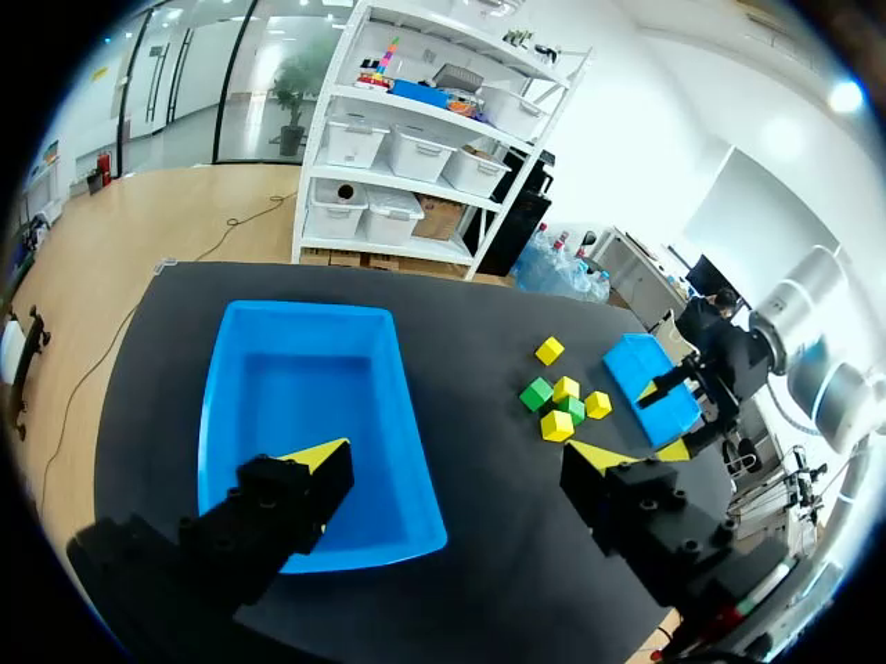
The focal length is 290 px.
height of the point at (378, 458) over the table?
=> 0.0 in
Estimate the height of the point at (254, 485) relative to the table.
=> 7.1 in
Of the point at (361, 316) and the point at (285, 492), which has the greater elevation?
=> the point at (285, 492)
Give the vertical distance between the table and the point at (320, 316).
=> 2.5 in
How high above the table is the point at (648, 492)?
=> 8.8 in
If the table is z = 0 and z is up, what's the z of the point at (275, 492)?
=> 7.2 in
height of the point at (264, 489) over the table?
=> 7.1 in
